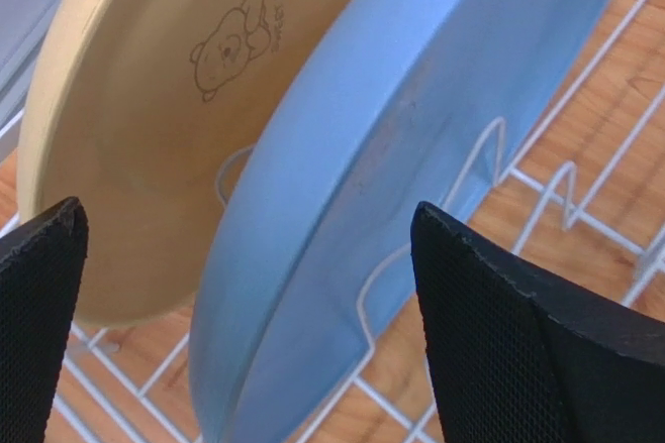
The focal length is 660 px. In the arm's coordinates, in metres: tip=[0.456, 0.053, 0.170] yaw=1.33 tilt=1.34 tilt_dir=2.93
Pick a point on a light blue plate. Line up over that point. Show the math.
Light blue plate: at (333, 154)
Going straight down, the gripper lands at: (246, 220)
Error right in the picture ~ 0.021 m
Error up in the picture ~ 0.000 m
Picture right, in the arm's axes = (cos(yaw), sin(yaw)) = (cos(1.33), sin(1.33)) = (0.238, 0.971)
Picture up, in the arm's axes = (-sin(yaw), cos(yaw)) = (-0.971, 0.238)
Move = error right * picture right + error up * picture up = 0.021 * (0.238, 0.971) + 0.000 * (-0.971, 0.238) = (0.005, 0.020) m
New position = tip + move = (0.456, 0.053) + (0.005, 0.020) = (0.461, 0.073) m
Length of the move = sqrt(0.005**2 + 0.020**2) = 0.021 m
Lined up before moving (within 0.02 m)? 0.021 >= 0.02, so no
